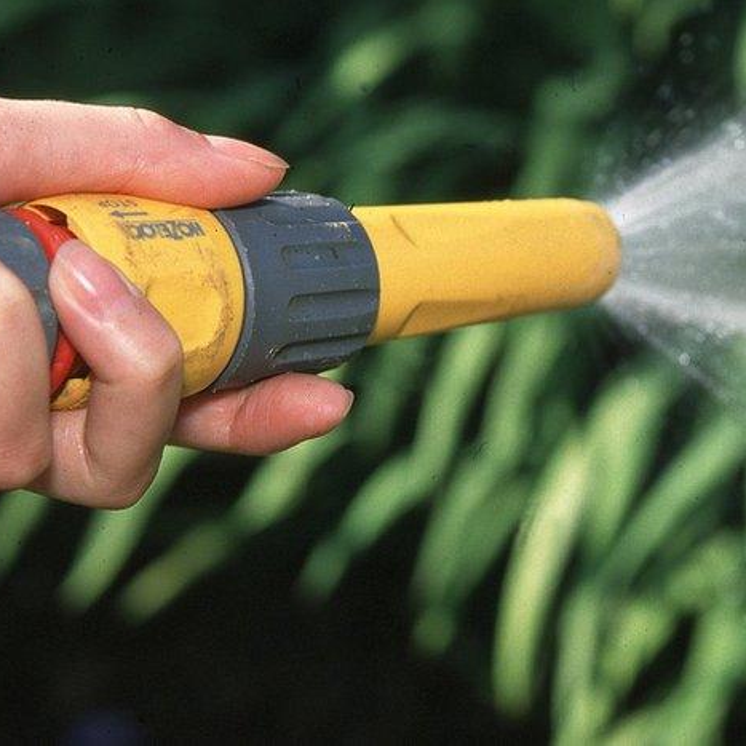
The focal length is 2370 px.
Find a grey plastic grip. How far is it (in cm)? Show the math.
Position in the image: (299, 286)
Endpoints: (288, 371), (312, 195)
Apparent size = √((312 − 288)² + (371 − 195)²) = 178 px
Physical size ≈ 3.8 cm
Distance from the camera = focal length × physical size / apparent size = 2370 × 3.8 / 178 = 50.6 cm
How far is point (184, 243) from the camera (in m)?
0.491
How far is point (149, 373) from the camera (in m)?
0.485
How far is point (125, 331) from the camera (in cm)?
47.3
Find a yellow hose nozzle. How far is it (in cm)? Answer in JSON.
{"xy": [309, 275], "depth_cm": 50.5}
